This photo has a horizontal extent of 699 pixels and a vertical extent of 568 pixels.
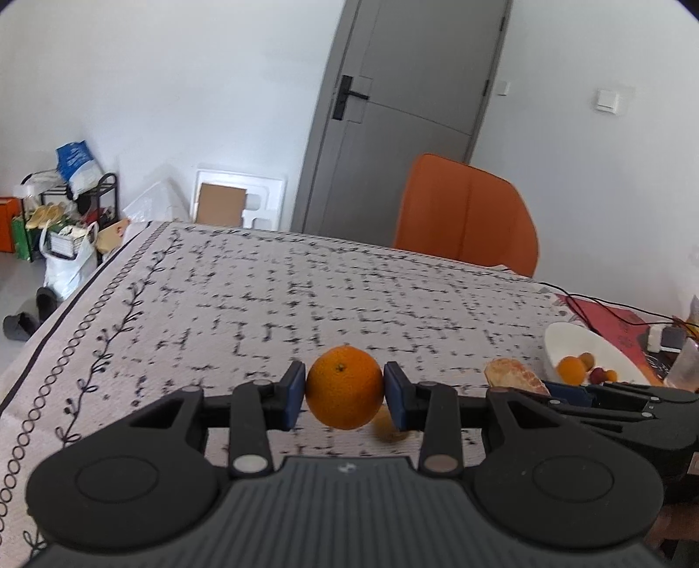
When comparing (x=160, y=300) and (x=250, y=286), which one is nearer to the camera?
(x=160, y=300)

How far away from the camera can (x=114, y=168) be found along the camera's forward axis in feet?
4.33

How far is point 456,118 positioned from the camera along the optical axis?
59.21 inches

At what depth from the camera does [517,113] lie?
1237mm

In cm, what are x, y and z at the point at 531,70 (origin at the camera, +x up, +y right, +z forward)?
(106.2, 88.6, 109.8)

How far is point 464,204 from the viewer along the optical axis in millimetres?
783

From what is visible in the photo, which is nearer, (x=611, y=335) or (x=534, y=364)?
(x=534, y=364)

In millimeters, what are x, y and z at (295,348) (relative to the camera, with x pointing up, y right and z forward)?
(-46, -41, 258)

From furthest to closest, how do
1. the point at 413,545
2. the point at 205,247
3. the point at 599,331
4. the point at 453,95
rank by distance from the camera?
the point at 453,95 → the point at 599,331 → the point at 205,247 → the point at 413,545

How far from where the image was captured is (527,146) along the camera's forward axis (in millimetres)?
1190

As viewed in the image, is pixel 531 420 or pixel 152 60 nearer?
pixel 531 420

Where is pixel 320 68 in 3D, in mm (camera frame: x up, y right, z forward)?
(1066, -122, 1283)

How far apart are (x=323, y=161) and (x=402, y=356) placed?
4.744 feet

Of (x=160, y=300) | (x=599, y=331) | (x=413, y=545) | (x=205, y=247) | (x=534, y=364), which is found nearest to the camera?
(x=413, y=545)

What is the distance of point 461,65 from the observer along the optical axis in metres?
1.34

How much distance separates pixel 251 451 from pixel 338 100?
5.339ft

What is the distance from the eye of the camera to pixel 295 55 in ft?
4.03

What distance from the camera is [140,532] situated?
3.5 cm

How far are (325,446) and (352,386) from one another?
8.7 cm

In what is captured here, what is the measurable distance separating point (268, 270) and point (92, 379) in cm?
22.6

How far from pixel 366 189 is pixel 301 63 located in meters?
0.74

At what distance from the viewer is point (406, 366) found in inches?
10.68

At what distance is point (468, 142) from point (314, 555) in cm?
190.0
